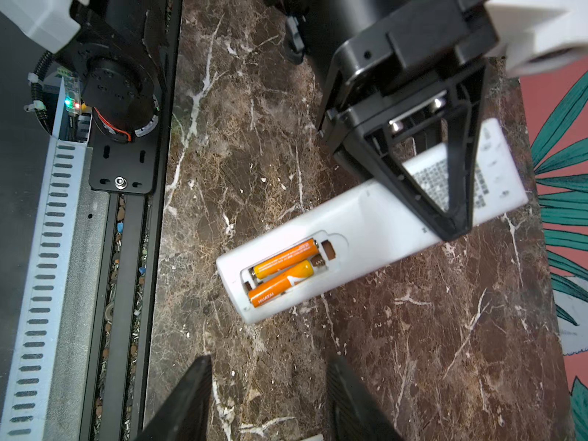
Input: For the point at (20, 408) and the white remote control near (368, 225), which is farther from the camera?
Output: The point at (20, 408).
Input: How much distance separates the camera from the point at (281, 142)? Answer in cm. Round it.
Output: Roughly 38 cm.
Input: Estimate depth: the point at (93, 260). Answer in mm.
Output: Roughly 262 mm.
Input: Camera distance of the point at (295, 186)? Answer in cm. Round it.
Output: Roughly 37 cm.
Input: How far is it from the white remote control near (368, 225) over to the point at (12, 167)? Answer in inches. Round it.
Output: Roughly 15 in.
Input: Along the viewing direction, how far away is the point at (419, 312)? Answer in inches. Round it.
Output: Roughly 16 in.
